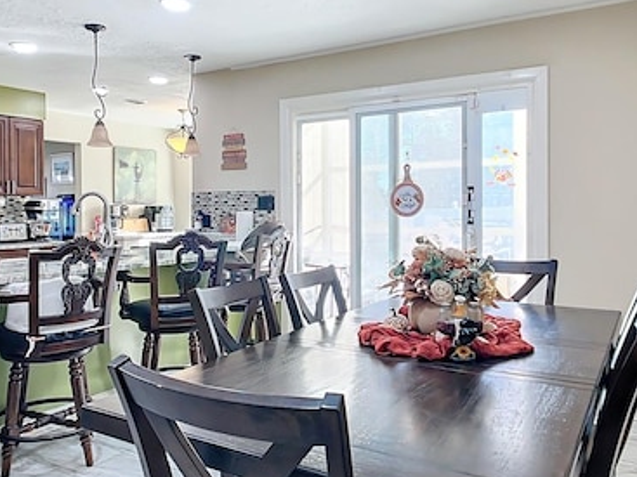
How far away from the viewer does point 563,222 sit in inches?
147

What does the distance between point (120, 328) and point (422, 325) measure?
7.55ft

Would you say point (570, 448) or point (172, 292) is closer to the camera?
point (570, 448)

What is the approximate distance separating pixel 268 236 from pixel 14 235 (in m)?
3.45

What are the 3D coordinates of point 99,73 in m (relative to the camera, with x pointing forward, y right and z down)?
(5.28, -1.98, -1.49)

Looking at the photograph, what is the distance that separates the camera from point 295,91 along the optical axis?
477 centimetres

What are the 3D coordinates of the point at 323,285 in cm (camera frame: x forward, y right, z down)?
(268, 2, 20)

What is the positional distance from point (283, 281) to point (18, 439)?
1477 mm

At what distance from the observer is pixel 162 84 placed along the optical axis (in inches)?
228

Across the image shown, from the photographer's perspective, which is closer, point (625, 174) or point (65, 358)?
point (65, 358)

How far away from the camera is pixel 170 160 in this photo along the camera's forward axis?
954 cm

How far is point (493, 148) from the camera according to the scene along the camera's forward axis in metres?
3.97

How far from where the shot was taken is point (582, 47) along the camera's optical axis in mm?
3605

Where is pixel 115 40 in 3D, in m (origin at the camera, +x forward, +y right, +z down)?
(4.19, -1.46, -1.42)

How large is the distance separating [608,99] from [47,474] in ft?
11.6

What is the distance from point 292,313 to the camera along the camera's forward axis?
8.05 ft

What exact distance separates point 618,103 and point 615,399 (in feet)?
8.93

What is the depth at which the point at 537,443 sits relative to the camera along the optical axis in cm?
124

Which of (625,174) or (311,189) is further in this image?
(311,189)

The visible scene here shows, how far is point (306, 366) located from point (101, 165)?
722cm

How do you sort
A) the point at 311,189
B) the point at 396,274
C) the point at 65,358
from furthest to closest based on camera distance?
the point at 311,189
the point at 65,358
the point at 396,274

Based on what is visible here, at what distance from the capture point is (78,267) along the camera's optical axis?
9.50ft

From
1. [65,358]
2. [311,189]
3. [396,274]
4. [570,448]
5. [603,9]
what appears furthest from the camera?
[311,189]
